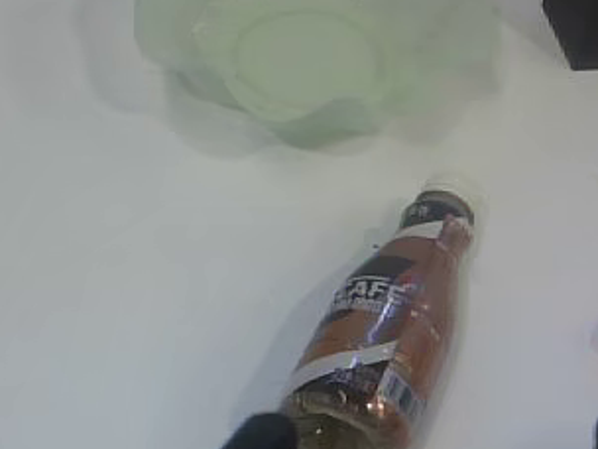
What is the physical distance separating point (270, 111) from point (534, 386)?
0.200 m

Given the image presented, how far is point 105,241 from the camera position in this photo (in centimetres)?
50.4

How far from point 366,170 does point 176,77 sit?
0.129 m

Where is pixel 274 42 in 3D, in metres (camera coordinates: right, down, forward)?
(-0.015, -0.113, 0.609)

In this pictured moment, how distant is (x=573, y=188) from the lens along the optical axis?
54.6 cm

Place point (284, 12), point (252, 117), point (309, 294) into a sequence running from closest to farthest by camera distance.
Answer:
point (309, 294), point (252, 117), point (284, 12)

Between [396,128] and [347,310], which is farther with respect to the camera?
[396,128]

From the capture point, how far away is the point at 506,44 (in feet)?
2.054

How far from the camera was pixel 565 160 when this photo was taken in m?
0.559

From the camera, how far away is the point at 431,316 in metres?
0.422

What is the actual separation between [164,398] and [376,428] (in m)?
0.109

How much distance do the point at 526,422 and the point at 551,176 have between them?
166mm

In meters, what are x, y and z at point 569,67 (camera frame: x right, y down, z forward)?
(0.176, -0.103, 0.616)

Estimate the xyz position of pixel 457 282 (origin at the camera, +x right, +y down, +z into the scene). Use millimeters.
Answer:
(76, 28, 460)

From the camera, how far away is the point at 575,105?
0.592 m

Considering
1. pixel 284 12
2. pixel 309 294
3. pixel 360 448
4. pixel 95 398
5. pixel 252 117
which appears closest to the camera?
pixel 360 448

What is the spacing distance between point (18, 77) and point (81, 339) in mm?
185

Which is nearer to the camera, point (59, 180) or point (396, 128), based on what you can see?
point (59, 180)

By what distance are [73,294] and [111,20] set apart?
20.5 centimetres

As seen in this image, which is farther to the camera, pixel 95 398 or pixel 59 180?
pixel 59 180

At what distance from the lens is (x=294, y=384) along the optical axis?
15.76 inches

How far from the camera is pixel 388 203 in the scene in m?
0.529

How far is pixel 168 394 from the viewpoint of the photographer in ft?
1.473
